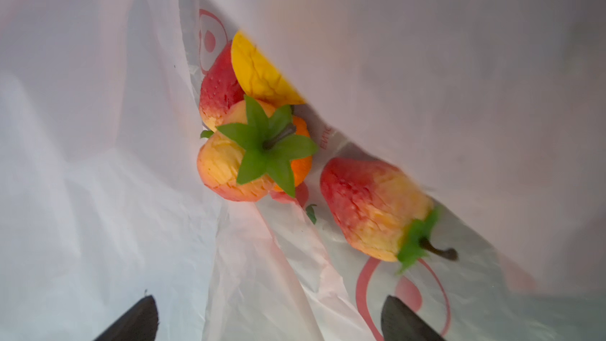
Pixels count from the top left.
Along the gripper's forward direction, how far do the fingertips have left to the green calyx @ (268,139) in mm?

67 millimeters.

Shift the hand to face the green calyx @ (268,139): how much over and up or down in mm?

Right: 2 millimeters, up: 42 millimeters.

